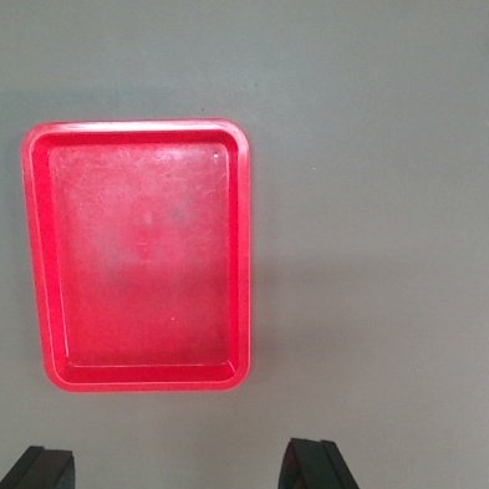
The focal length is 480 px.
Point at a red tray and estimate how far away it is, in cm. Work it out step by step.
Pixel: (138, 205)
Edges: (135, 121), (138, 389)
Size in the image = sqrt((138 - 135)^2 + (389 - 121)^2) = 268 px
Real size: about 32.8 cm
Depth = focal length * real size / size in the image = 480 * 32.8 / 268 = 58.7 cm
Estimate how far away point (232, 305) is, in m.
0.618
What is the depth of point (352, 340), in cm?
63.6
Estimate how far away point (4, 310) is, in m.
0.630
